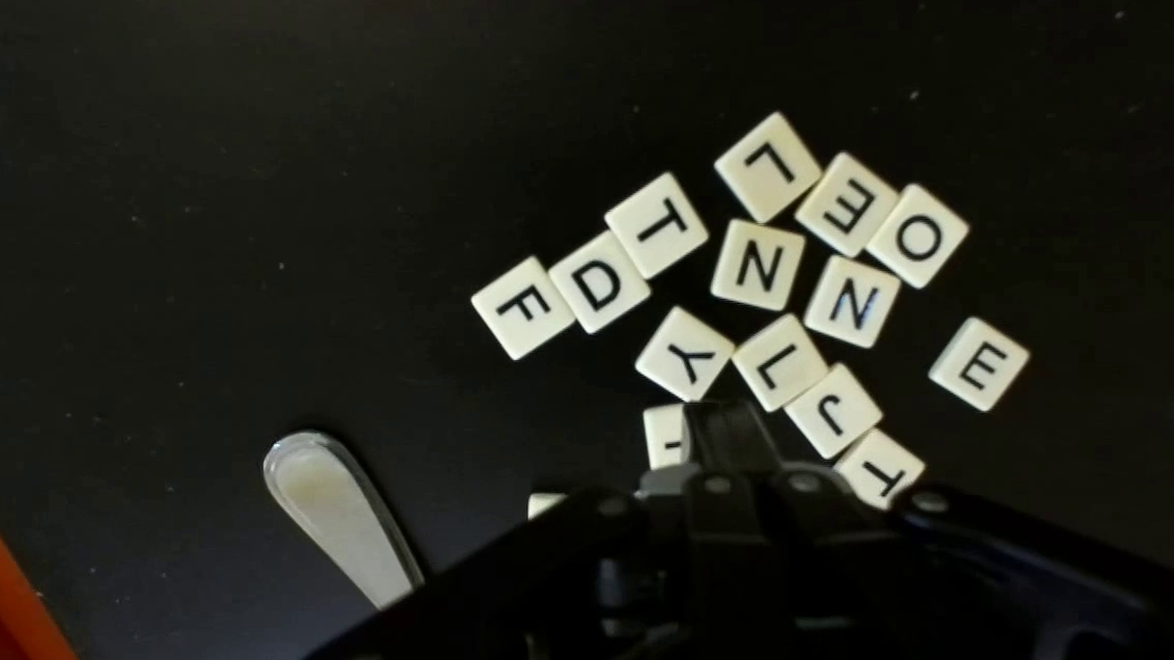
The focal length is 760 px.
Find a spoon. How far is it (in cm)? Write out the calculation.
Position in the image: (336, 516)
Opposite edges: (314, 542), (377, 489)
Size in the image = √((377 - 314)² + (542 - 489)²) = 82 px
Real size ≈ 2.2 cm
Distance = focal length · real size / size in the image = 760 · 2.2 / 82 = 20.4 cm
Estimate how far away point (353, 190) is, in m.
0.177
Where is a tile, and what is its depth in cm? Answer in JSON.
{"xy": [660, 436], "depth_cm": 19.5}
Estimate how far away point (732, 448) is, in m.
0.144
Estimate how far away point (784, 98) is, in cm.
17.7
